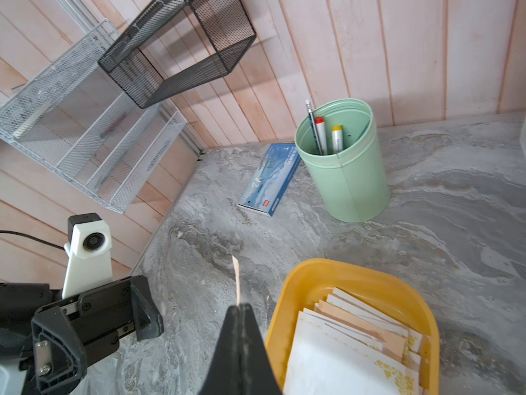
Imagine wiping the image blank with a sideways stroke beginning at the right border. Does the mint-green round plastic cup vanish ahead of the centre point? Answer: yes
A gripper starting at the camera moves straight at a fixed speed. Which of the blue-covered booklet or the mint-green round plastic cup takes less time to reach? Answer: the mint-green round plastic cup
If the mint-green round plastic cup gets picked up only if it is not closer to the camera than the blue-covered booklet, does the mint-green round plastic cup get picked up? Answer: no
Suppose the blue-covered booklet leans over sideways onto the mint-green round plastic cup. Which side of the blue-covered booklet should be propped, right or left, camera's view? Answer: right
